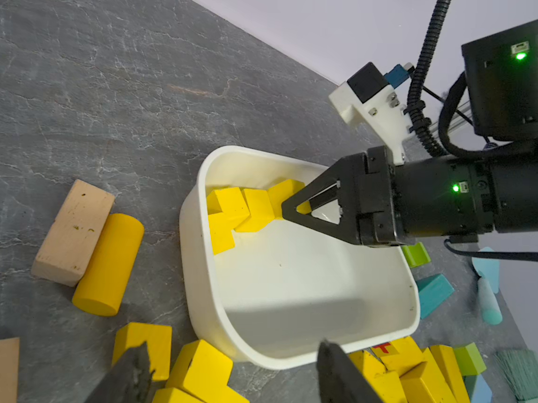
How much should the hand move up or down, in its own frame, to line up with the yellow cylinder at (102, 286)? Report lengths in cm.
6cm down

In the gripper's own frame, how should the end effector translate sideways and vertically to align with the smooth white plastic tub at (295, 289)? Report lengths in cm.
7cm to the right; 15cm down

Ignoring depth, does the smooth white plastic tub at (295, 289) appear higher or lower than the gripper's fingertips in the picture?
higher

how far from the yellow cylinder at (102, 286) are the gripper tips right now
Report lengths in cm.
13cm

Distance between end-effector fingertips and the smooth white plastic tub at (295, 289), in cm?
24cm

